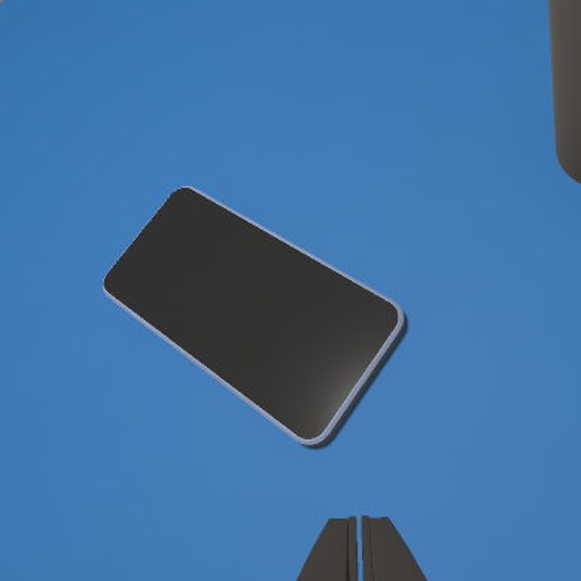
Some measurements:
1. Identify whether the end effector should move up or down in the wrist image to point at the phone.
up
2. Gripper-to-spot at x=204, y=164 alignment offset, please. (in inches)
left by 3.3 inches; up by 4.1 inches
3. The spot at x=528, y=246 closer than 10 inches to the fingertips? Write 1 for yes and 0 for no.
1
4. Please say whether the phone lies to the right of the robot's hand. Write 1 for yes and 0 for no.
0
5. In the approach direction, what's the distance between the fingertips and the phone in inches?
roughly 6.0 inches
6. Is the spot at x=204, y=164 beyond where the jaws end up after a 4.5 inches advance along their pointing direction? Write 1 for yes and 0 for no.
1
